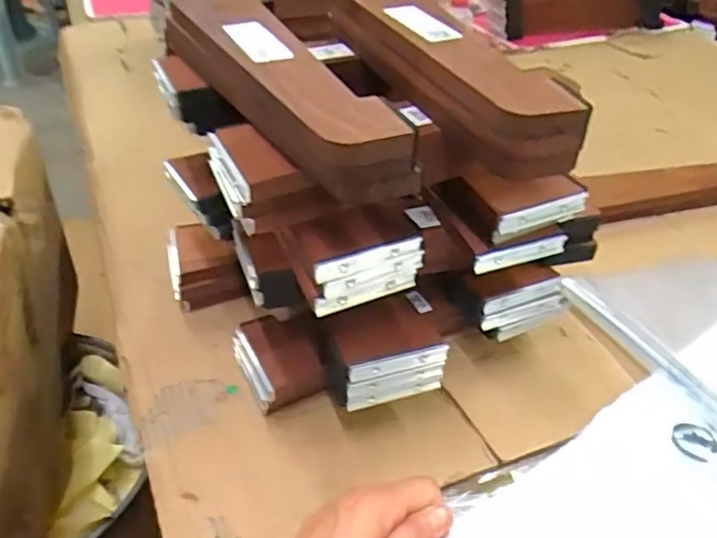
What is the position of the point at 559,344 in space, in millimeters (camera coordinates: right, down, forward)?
(188, 72, 600)

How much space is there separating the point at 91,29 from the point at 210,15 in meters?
0.82

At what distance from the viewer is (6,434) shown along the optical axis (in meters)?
0.54

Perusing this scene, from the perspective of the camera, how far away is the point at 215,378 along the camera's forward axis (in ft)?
1.83

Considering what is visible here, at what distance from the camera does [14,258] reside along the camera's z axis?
1.916 ft

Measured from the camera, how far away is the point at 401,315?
529 millimetres

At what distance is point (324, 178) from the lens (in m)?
0.38

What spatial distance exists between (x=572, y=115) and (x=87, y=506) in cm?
58.8

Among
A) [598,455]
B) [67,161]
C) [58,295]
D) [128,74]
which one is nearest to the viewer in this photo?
[598,455]

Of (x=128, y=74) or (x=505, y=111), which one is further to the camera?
(x=128, y=74)

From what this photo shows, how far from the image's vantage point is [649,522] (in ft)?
1.54

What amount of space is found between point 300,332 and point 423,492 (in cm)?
19.4

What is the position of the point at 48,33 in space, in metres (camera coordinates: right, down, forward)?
(-1.220, -0.926, 2.453)

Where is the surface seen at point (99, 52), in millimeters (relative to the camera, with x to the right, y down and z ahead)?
(-476, -398, 1148)

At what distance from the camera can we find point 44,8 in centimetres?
237.2

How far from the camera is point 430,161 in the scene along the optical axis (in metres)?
0.48

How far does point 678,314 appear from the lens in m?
0.63

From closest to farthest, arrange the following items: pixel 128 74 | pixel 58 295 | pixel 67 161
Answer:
pixel 58 295 → pixel 128 74 → pixel 67 161

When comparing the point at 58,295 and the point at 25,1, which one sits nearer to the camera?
the point at 58,295

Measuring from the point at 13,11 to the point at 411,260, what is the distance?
254.2 cm

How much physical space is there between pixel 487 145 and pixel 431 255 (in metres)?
0.14

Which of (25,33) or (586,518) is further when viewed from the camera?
(25,33)

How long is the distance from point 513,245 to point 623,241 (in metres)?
0.31
